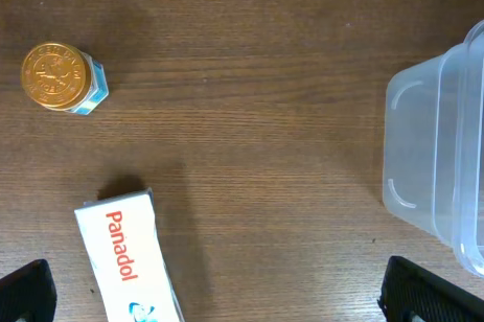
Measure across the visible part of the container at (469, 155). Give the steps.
True size ~ 12.0 cm
Edge pixels: (468, 33), (468, 270)
Size in the image = 270 - 33 = 237 px
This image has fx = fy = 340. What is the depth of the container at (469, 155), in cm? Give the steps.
Depth = focal length * true size / size in the image = 340 * 12.0 / 237 = 17.2 cm
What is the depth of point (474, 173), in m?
0.17
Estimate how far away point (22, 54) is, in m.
0.25
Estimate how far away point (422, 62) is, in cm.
24.4
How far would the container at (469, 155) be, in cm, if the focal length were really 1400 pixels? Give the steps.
Depth = focal length * true size / size in the image = 1400 * 12.0 / 237 = 70.9 cm
